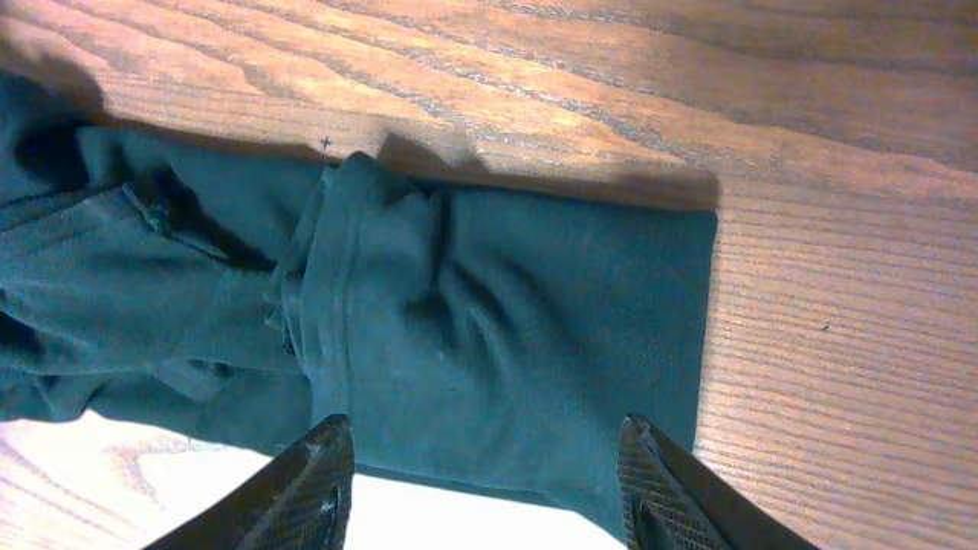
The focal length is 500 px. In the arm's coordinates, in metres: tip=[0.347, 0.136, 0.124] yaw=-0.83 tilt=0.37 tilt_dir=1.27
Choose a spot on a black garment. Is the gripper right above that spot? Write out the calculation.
Black garment: at (483, 313)
Spot straight below the gripper: (540, 324)
Error right in the image ≈ -0.024 m
Error up in the image ≈ 0.005 m
Image right, in the arm's axes = (cos(yaw), sin(yaw)) = (cos(-0.83), sin(-0.83)) = (0.675, -0.738)
Image up, in the arm's axes = (-sin(yaw), cos(yaw)) = (0.738, 0.675)
Move = error right × image right + error up × image up = -0.024 × (0.675, -0.738) + 0.005 × (0.738, 0.675) = (-0.013, 0.021) m
Target = tip + move = (0.347, 0.136) + (-0.013, 0.021) = (0.334, 0.157) m
Distance to move = √((-0.013)² + 0.021²) = 0.025 m
Lined up (within 0.02 m)? 0.025 ≥ 0.02, so no
